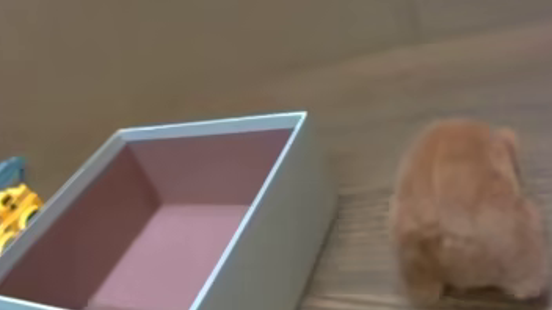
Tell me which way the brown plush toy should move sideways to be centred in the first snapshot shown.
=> left
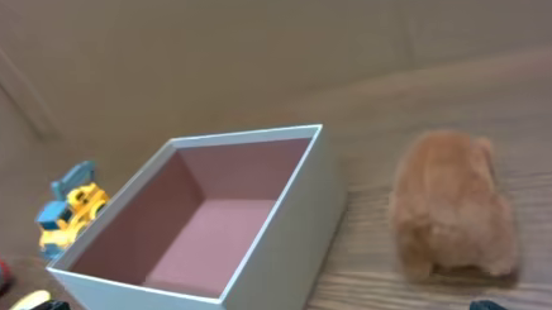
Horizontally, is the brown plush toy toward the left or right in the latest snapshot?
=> right
